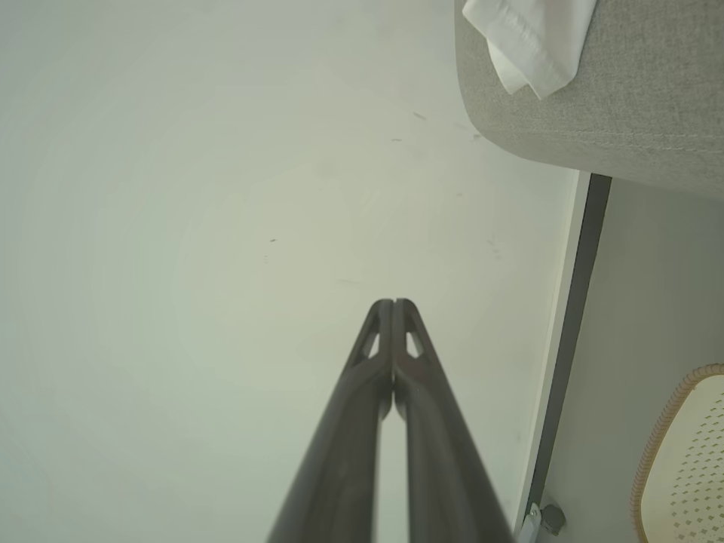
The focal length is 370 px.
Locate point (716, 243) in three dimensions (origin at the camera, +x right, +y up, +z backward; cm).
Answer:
(46.4, 4.0, -42.5)

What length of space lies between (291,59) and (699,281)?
0.641 m

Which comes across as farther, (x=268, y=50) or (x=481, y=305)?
(x=481, y=305)

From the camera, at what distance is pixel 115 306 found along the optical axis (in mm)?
668

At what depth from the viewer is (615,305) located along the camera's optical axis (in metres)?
0.622

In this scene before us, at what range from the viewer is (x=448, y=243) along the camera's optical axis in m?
0.638

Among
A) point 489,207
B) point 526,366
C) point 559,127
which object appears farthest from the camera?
point 526,366

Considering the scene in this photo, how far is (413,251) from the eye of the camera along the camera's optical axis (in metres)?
0.644

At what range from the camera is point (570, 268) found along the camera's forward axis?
64.9 centimetres

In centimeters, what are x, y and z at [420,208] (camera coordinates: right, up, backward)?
(9.8, 10.5, -61.4)

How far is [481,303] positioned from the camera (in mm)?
686

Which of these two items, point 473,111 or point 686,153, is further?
point 473,111

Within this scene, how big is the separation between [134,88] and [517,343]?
760 mm

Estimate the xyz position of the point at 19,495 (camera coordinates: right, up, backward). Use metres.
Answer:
(-0.758, -0.493, -0.827)

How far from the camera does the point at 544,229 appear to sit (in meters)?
0.628

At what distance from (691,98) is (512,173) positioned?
47.9cm

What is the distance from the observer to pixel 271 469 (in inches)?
33.14

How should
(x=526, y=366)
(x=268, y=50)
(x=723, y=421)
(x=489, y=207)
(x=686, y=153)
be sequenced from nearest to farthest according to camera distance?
(x=686, y=153)
(x=723, y=421)
(x=268, y=50)
(x=489, y=207)
(x=526, y=366)

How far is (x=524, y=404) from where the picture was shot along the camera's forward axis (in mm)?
792

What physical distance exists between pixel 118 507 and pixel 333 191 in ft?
2.931

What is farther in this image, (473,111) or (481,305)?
(481,305)

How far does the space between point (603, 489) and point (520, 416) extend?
21.6cm

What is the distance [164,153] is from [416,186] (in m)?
0.374
